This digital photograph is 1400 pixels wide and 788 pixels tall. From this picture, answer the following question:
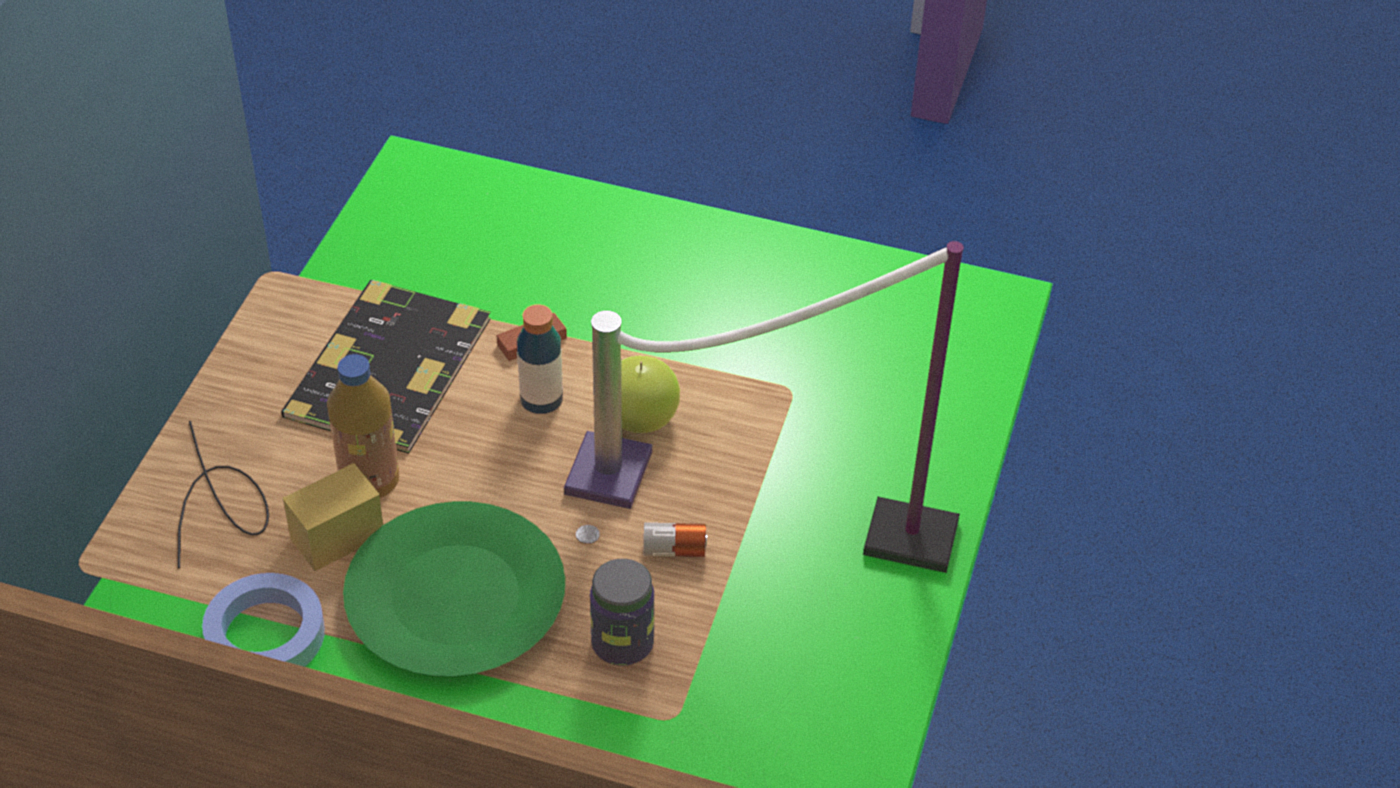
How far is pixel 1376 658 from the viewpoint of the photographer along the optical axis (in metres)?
3.118

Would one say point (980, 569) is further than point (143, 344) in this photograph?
Yes

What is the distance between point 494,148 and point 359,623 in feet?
6.724

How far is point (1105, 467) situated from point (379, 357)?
1.545 meters

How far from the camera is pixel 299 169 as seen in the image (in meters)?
3.837

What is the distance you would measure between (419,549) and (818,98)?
85.43 inches

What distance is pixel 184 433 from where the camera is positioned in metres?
2.141

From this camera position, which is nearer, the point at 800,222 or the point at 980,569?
the point at 980,569

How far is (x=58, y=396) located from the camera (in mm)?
2262

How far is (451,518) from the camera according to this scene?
80.85 inches

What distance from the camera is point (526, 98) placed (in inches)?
157.31

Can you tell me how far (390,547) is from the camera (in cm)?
202.8

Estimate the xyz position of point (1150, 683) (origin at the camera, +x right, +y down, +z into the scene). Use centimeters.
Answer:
(67.1, 43.1, 307.7)

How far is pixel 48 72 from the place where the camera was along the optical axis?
82.14 inches

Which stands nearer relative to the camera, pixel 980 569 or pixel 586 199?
pixel 586 199

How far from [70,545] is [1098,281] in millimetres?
1973

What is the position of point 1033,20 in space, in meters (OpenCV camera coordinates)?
(0.678, -0.760, 4.205)
